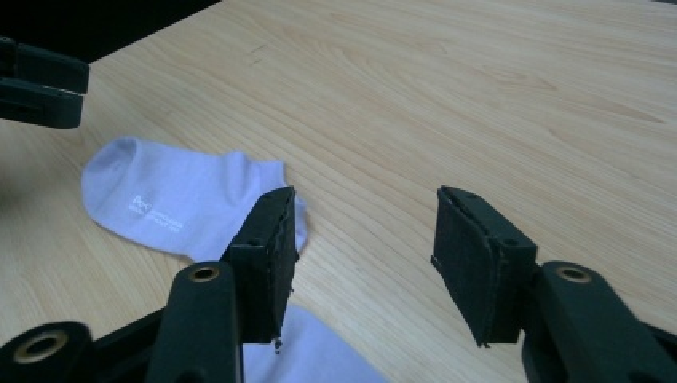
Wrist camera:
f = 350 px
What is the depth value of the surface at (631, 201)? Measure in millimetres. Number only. 201
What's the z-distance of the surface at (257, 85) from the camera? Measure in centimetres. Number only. 32.3
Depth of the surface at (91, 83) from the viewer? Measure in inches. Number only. 14.2
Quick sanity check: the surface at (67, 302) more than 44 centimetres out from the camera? Nope
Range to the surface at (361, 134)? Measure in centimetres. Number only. 26.4
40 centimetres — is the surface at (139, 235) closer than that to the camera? Yep
